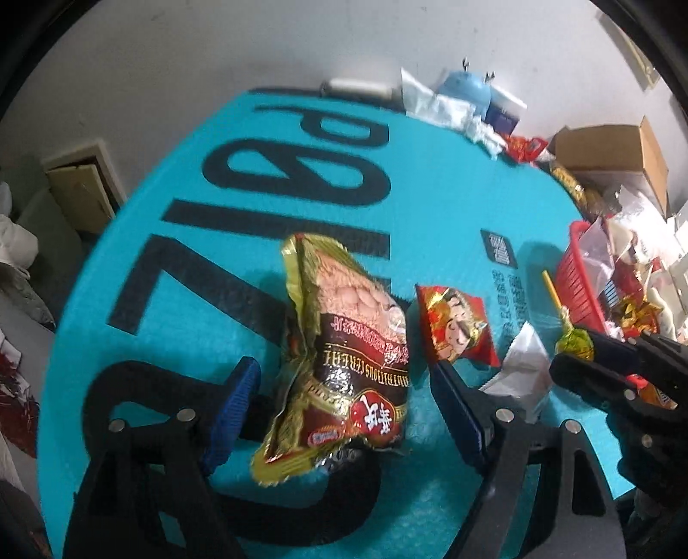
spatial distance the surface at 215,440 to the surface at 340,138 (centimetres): 28.4
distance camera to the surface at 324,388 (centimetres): 8.1
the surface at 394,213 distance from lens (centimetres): 20.3
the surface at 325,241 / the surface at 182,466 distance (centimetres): 10.5
